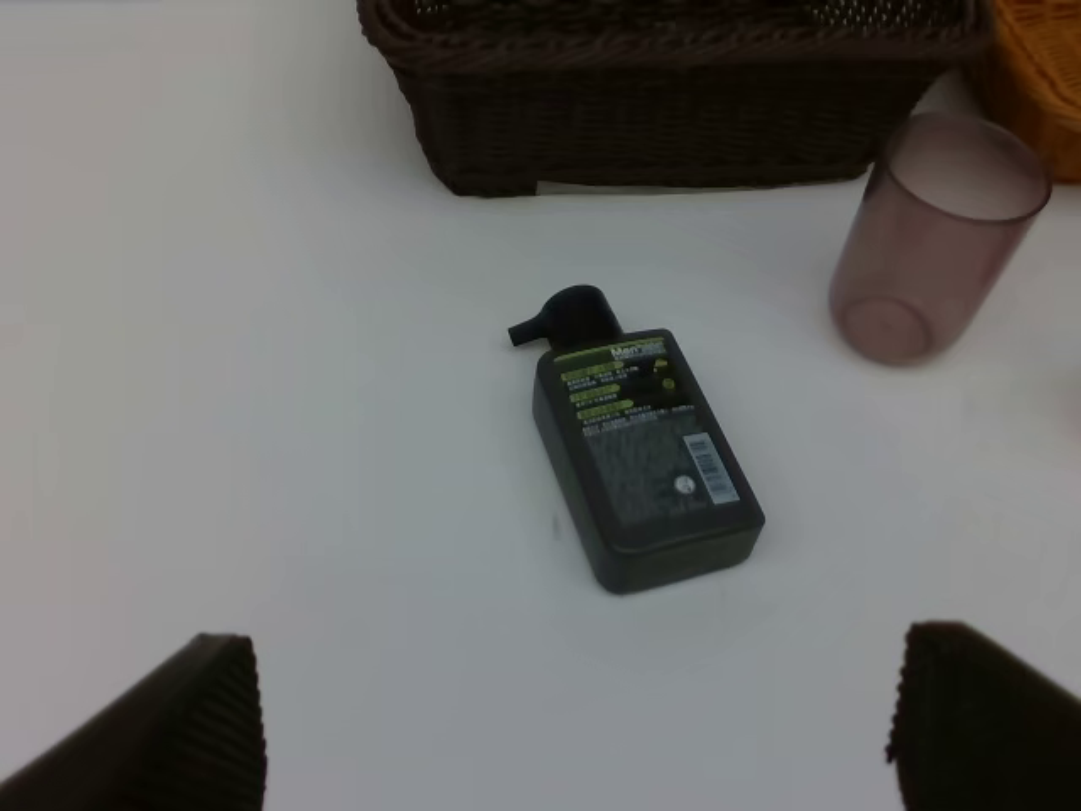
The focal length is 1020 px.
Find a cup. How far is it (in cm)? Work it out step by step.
Pixel: (934, 235)
Endpoints: (855, 350), (997, 126)
Apparent size = sqrt((997 - 855)^2 + (350 - 126)^2) = 265 px
True size ≈ 11.2 cm
Distance = focal length * true size / apparent size = 1020 * 11.2 / 265 = 43.1 cm
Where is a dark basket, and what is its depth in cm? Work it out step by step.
Pixel: (676, 120)
Endpoints: (406, 98), (918, 98)
Apparent size = 918 - 406 = 512 px
True size ≈ 24.5 cm
Distance = focal length * true size / apparent size = 1020 * 24.5 / 512 = 48.8 cm
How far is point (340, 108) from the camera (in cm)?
57.5
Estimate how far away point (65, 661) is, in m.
0.370
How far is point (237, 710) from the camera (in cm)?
11.4
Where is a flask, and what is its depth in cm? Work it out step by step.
Pixel: (642, 455)
Endpoints: (551, 467), (708, 404)
Apparent size = sqrt((708 - 551)^2 + (467 - 404)^2) = 169 px
True size ≈ 6.8 cm
Distance = focal length * true size / apparent size = 1020 * 6.8 / 169 = 41.0 cm
